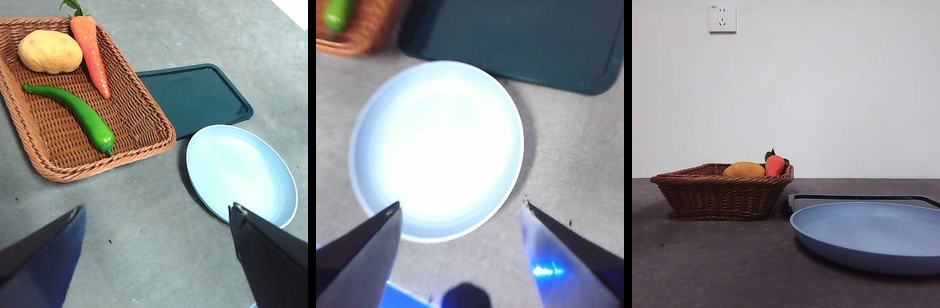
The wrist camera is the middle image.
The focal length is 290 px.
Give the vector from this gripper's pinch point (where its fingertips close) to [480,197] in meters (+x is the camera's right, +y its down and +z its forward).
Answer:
(0.014, 0.017, 0.187)

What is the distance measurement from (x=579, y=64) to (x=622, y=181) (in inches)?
5.04

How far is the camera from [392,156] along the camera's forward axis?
34.5cm

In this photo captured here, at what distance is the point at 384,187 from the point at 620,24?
313 millimetres

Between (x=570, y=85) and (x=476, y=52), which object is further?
(x=476, y=52)

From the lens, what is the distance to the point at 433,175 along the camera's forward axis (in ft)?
1.073

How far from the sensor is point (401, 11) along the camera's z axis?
383 millimetres

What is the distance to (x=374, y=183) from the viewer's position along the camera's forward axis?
0.344m

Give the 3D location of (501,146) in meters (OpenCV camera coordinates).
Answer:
(0.035, -0.008, 0.316)

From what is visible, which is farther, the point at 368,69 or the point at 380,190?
the point at 368,69

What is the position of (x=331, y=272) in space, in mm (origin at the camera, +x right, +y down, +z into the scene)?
(-34, 29, 70)

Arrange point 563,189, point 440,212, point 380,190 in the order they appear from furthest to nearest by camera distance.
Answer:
point 380,190 → point 440,212 → point 563,189

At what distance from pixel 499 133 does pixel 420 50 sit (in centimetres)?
14.9

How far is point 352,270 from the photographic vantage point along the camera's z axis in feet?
0.266

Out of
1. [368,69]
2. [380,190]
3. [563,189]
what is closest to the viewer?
[563,189]

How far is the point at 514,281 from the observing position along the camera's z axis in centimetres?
28.6

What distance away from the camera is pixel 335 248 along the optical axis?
0.086 m

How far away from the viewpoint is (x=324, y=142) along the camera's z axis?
0.373 m

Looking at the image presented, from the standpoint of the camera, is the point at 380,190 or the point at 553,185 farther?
the point at 380,190

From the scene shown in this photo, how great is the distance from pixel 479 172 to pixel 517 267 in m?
0.103

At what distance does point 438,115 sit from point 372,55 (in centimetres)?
13.2

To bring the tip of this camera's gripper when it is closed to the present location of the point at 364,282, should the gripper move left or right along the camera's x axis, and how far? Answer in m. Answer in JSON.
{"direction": "left", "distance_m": 0.030}

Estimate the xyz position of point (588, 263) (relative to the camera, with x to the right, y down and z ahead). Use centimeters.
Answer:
(3.3, 3.0, 8.2)

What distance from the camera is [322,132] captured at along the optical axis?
1.236ft

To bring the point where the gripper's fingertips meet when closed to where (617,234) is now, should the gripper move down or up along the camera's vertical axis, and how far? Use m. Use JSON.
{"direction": "down", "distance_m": 0.045}

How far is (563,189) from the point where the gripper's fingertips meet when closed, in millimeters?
194

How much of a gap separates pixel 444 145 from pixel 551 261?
0.243 meters
